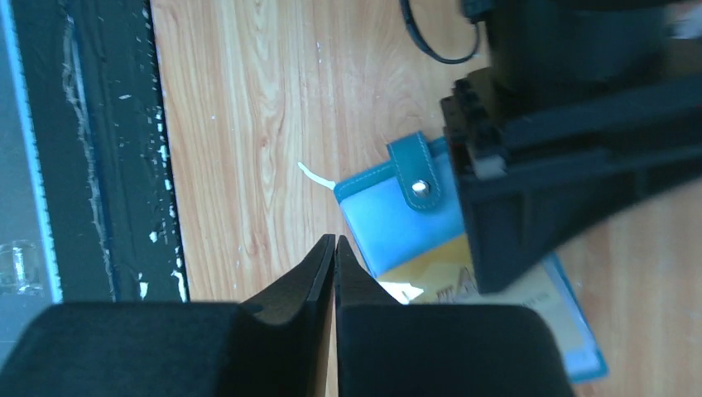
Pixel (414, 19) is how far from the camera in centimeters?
20.4 cm.

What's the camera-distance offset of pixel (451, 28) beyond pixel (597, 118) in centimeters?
8.9 cm.

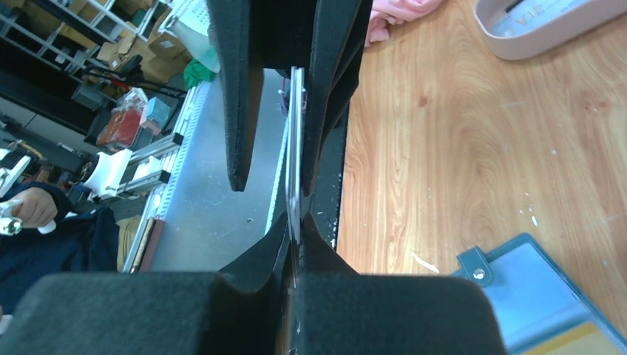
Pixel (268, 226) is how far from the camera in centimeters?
48.9 cm.

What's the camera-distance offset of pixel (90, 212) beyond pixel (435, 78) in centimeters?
60.7 cm.

